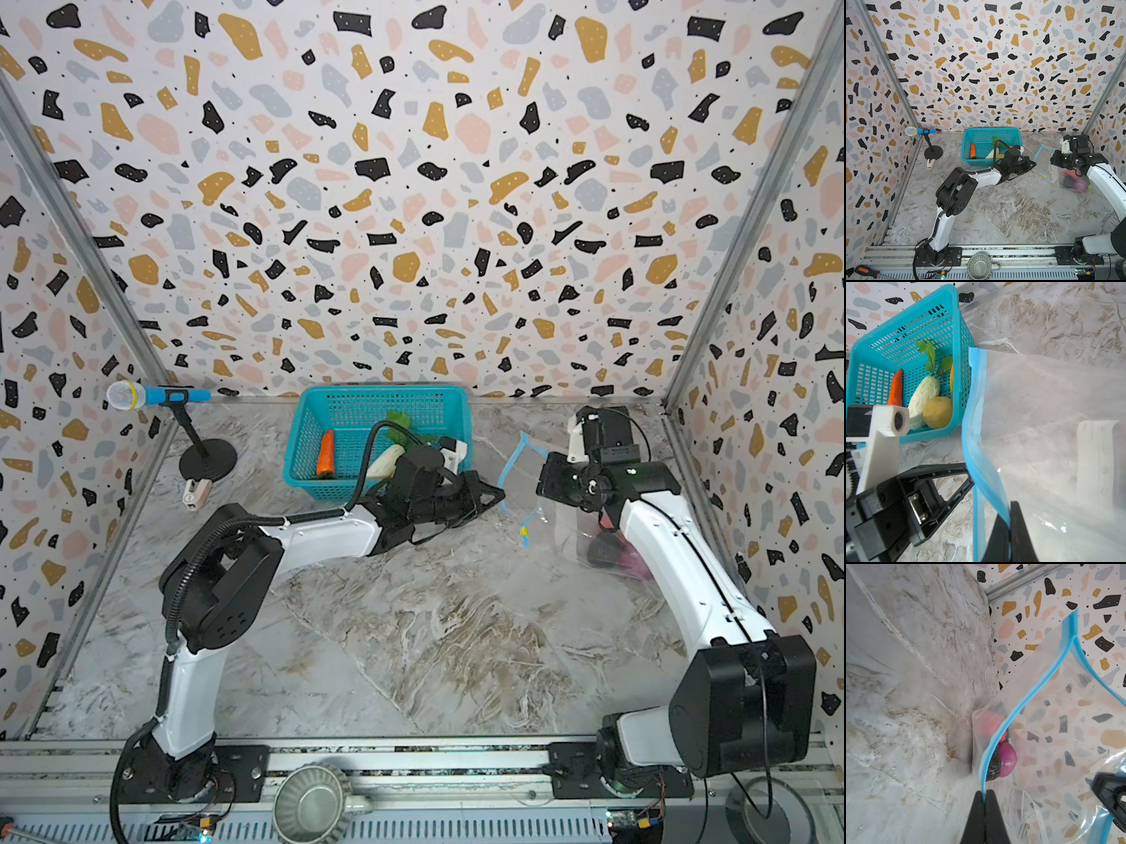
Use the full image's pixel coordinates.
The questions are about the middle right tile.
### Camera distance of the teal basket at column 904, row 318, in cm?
35.6 cm

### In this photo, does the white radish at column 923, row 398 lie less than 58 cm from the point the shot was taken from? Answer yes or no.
yes

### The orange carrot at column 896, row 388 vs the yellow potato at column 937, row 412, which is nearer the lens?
the yellow potato

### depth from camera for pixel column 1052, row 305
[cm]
29.2 cm

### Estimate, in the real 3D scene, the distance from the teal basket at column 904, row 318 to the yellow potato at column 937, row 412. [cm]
19.9 cm

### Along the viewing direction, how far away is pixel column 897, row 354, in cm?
46.0 cm

